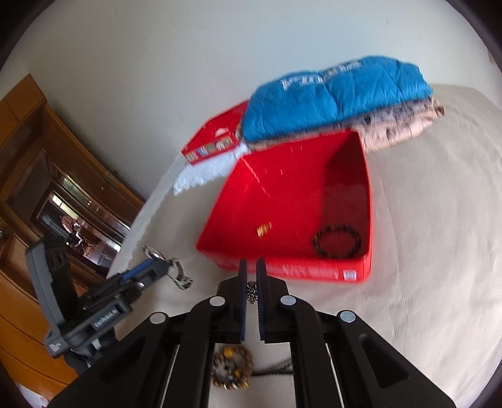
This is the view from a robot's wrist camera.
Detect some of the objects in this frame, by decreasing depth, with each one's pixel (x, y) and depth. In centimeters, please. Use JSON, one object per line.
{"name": "red box lid", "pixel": [226, 122], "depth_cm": 73.6}
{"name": "red box", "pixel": [230, 113], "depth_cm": 69.7}
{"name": "white lace cloth", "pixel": [220, 165], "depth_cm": 53.3}
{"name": "red box", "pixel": [273, 205], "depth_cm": 35.9}
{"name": "blue quilted blanket", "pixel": [302, 101], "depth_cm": 35.5}

